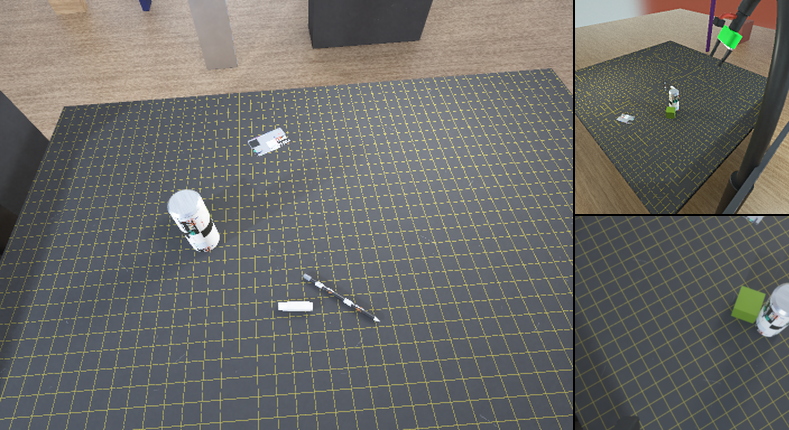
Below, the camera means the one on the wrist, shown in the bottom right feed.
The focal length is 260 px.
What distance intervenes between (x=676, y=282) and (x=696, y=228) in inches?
5.14

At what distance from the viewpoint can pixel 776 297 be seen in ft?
1.173

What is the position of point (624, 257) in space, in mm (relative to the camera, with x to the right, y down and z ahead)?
(-116, -132, 546)

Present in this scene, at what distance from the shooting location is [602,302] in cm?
52.2

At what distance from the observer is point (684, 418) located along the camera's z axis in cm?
44.9

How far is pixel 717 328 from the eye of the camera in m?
0.489

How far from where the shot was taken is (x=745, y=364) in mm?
466

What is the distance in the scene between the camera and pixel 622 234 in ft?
1.841

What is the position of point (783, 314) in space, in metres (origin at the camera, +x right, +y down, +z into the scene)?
(0.145, -0.013, 0.353)

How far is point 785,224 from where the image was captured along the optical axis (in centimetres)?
54.0

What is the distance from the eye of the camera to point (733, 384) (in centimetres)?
45.8

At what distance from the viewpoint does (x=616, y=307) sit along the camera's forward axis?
1.697ft

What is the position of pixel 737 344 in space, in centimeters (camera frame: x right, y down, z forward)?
(10.5, 4.0, 47.8)
